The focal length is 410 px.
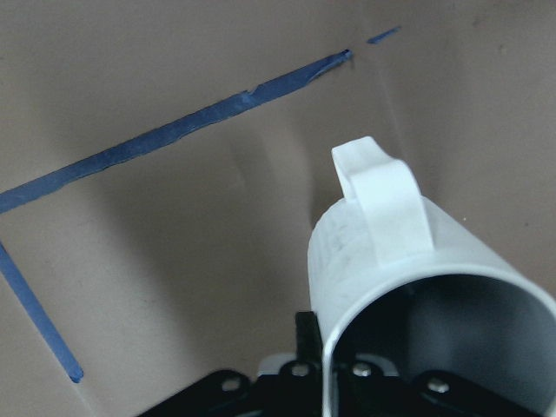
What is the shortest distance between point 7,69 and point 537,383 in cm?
28.3

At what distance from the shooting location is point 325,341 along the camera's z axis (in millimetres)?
127

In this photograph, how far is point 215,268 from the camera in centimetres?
24.8

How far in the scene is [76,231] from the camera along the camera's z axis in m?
0.235

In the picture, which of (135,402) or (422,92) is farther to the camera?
(135,402)

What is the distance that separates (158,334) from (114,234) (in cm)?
7.0

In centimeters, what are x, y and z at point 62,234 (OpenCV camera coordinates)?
(-13.0, 1.6, 23.5)

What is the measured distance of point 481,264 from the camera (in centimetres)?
15.3

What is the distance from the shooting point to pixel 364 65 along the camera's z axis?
221 mm

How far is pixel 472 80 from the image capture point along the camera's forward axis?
227 mm

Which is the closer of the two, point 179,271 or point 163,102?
point 163,102

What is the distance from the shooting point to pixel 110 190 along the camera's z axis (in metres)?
0.230

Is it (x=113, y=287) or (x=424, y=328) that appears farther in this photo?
(x=113, y=287)

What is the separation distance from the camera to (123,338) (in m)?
0.257

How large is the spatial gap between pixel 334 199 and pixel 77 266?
0.157 meters

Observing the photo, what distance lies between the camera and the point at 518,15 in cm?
22.0

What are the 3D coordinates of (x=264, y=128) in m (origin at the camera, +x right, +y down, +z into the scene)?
(-0.012, -0.044, 0.227)

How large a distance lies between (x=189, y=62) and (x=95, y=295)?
15.0cm

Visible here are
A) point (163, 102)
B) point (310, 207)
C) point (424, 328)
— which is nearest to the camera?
point (424, 328)

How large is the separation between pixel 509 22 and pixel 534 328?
162 mm

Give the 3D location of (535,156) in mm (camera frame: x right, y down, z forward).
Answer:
(149, -30, 241)

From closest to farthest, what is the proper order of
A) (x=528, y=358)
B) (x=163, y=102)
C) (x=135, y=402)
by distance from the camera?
(x=528, y=358), (x=163, y=102), (x=135, y=402)

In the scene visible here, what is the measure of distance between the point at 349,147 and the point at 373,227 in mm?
69
